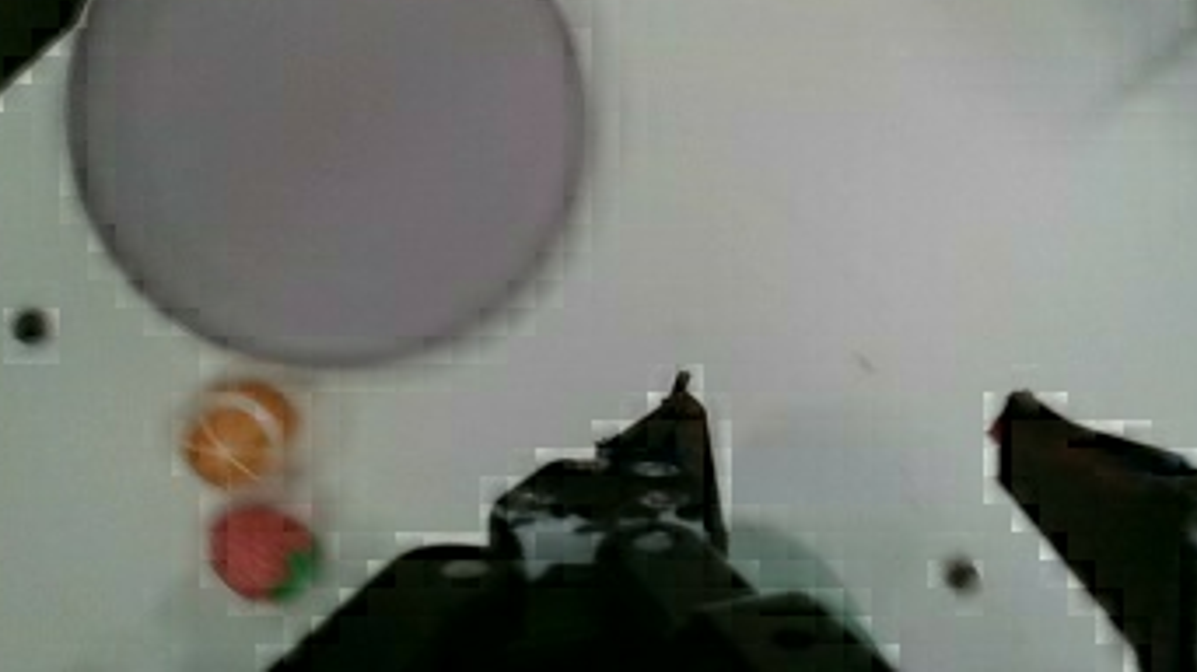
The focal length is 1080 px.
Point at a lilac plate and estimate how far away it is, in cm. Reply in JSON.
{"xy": [327, 106], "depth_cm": 53.8}
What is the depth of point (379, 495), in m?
0.55
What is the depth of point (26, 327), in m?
0.55
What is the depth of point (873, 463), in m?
0.55
